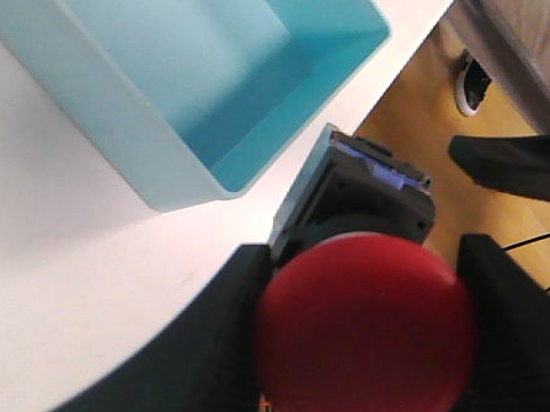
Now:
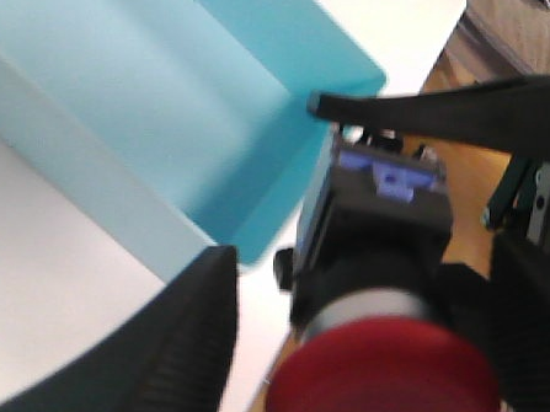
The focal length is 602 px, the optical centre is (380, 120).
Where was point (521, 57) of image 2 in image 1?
[517, 34]
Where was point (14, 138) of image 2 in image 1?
[9, 32]
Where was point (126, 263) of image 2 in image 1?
[108, 175]
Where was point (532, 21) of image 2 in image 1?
[533, 1]
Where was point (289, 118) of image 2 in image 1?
[286, 58]
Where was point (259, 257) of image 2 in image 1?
[245, 185]
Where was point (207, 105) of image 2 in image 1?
[206, 31]
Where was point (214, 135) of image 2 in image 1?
[209, 63]
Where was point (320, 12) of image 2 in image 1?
out of view
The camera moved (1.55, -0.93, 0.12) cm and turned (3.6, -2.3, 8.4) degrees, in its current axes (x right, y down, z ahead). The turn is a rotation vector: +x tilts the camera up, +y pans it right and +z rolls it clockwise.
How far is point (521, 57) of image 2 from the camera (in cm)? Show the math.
In image 1: (517, 34)
Lens distortion: small
With the camera's turn undone = (517, 34) rotated by (-3.6, 2.3, -8.4) degrees = (530, 51)
Parallax in x = 530 - 521 = 9 px, too small to triangulate
Depth by eye: about 91.0 cm
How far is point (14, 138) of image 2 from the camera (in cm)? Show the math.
In image 1: (9, 32)
Lens distortion: small
With the camera's turn undone = (9, 32) rotated by (-3.6, 2.3, -8.4) degrees = (37, 124)
Parallax in x = 37 - 14 = 23 px
Pixels from centre = 37 - 380 = -343 px
Depth = (focal length * move right - pixels from centre * move ahead) / parallax = (602 * 1.55 - (-343) * 0.12) / 23 = (933.1 - (-41.16)) / 23 = 974.26 / 23 = 42.4 cm
